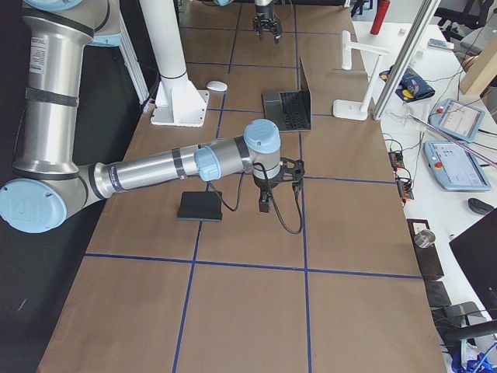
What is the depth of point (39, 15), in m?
0.502
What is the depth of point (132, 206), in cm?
115.2
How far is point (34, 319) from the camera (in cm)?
94.6
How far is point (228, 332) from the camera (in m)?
0.895
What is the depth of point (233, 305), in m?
0.939
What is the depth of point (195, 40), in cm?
186.6
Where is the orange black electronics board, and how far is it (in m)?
(404, 186), 1.289 m
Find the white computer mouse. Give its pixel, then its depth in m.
(217, 85), 1.565 m
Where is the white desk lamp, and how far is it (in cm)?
(349, 109), 144.7 cm
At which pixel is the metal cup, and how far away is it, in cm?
(425, 238), 108.6 cm
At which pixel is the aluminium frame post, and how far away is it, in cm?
(427, 12), 101.7 cm
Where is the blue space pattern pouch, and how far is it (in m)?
(411, 85), 1.724 m
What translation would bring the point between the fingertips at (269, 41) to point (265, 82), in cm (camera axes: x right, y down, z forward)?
-0.2, 10.2, 26.7
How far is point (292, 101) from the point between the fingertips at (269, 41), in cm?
31.7
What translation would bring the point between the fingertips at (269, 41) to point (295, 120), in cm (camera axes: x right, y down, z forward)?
13.7, 35.4, 7.6
